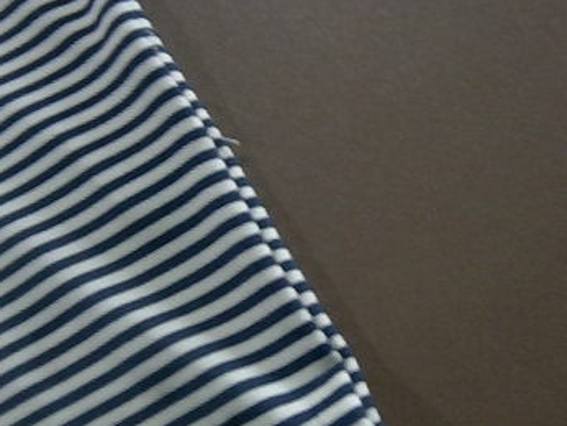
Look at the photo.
Estimate how far from the lens point column 435, row 177 is. Round it.
0.19 metres.
Has point column 430, row 167 got more than 0.1 metres of space between it and the camera? Yes or no?
Yes.
Report the point-to-point distance between point column 399, row 143 and point column 430, row 167. Round it.
0.01 metres.
What's the depth of point column 292, row 161 in this frame? Round it.
0.20 metres.
